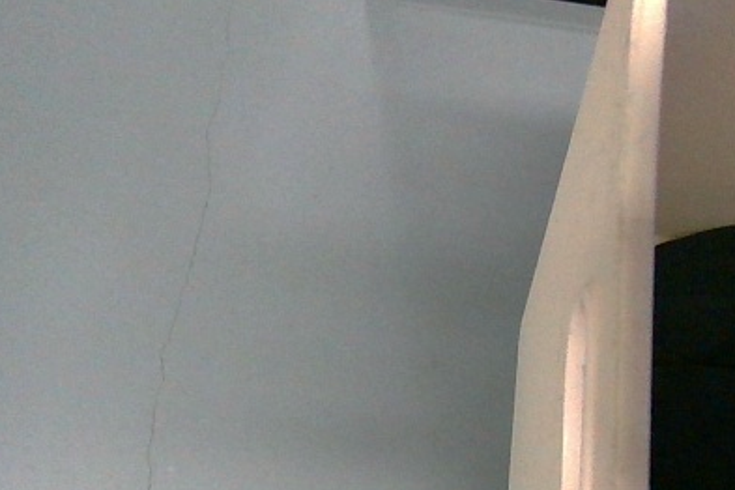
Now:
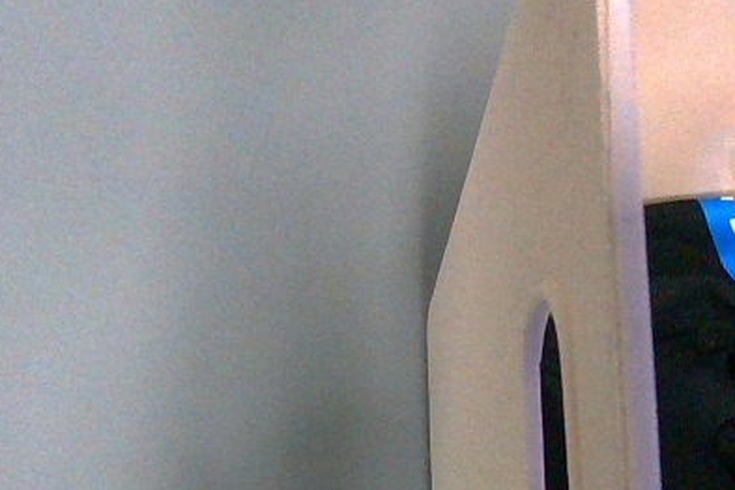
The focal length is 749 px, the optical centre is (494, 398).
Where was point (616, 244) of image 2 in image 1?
moved
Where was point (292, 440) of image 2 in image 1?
out of view
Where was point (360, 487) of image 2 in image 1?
out of view
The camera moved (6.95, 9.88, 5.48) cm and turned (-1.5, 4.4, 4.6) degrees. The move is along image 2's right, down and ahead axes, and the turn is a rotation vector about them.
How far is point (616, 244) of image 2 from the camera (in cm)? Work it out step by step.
Same point in image 1: it moved, so can't triangulate
Depth by eye ≈ 6.6 cm
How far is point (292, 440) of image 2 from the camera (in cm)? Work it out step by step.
Same point in image 1: out of view, so can't triangulate
Depth by eye ≈ 30.6 cm
